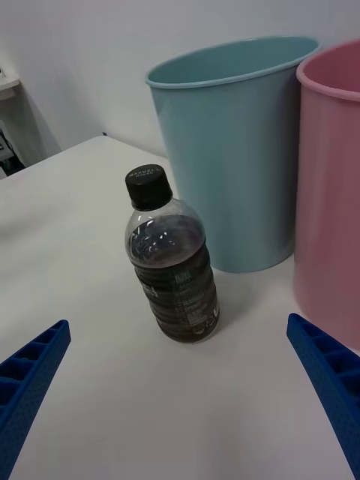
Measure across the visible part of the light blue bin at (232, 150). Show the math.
Physical size: about 25.7 cm
Edges: (226, 43), (288, 255)
Size in the image = sqrt((288 - 226)^2 + (255 - 43)^2) = 221 px
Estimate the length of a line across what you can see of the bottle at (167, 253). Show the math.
Physical size: about 6.3 cm
Edges: (130, 261), (206, 246)
Size in the image = sqrt((206 - 130)^2 + (261 - 246)^2) = 77 px
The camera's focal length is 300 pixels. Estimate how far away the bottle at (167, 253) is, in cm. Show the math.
Distance = focal length * physical size / size in the image = 300 * 6.3 / 77 = 24.5 cm
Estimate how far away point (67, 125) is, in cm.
110.0
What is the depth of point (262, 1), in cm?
31.9
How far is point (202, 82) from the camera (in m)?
0.22
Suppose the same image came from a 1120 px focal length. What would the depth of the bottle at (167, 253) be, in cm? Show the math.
Distance = focal length * physical size / size in the image = 1120 * 6.3 / 77 = 91.6 cm
